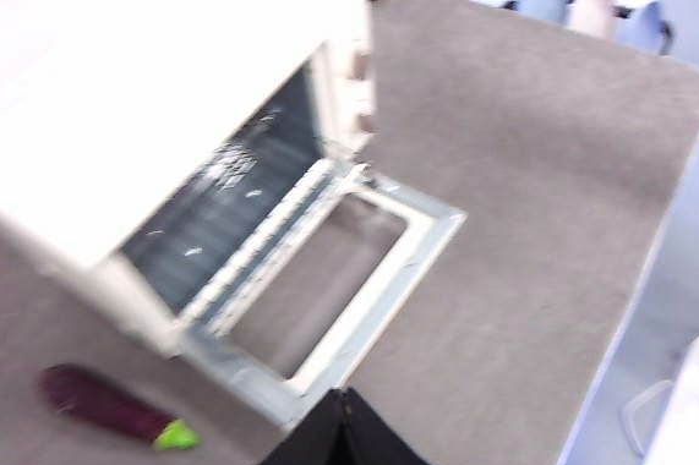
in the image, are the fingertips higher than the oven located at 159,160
No.
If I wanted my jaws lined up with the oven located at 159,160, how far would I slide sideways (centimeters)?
14.4cm left, more or less.
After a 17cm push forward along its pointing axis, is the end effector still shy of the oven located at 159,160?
yes
